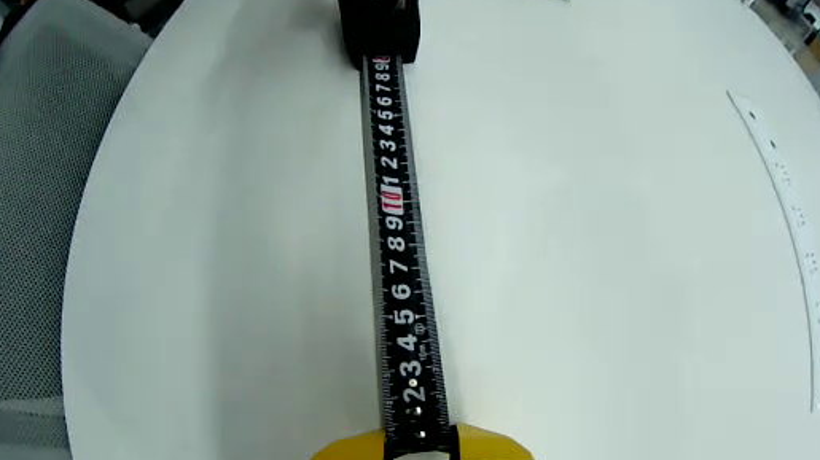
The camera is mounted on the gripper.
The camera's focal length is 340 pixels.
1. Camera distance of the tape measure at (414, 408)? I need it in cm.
about 11.5cm
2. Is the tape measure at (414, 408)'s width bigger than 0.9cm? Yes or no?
yes
